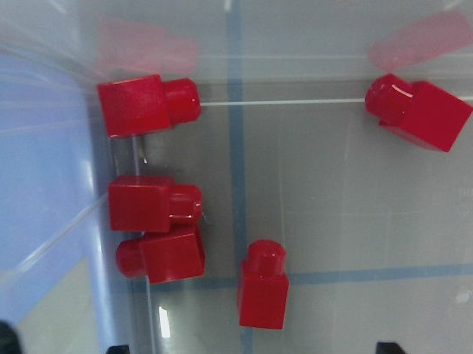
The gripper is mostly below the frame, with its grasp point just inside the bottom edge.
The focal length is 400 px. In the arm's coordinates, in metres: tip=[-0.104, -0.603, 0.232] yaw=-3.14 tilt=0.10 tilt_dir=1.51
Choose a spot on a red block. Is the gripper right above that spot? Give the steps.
Red block: pixel (262, 297)
Spot straight below the gripper: (235, 219)
Offset right in the picture: about 0.022 m
Offset up in the picture: about -0.063 m
Picture right, in the arm's axes = (cos(yaw), sin(yaw)) = (cos(-3.14), sin(-3.14)) = (-1.000, -0.002)
Picture up, in the arm's axes = (-sin(yaw), cos(yaw)) = (0.002, -1.000)
Move = offset right * picture right + offset up * picture up = 0.022 * (-1.000, -0.002) + (-0.063) * (0.002, -1.000) = (-0.022, 0.063) m
Target = tip + move = (-0.104, -0.603) + (-0.022, 0.063) = (-0.126, -0.540) m
Distance to move = sqrt((-0.022)^2 + 0.063^2) = 0.067 m
Lined up (within 0.02 m)? 0.067 >= 0.02, so no
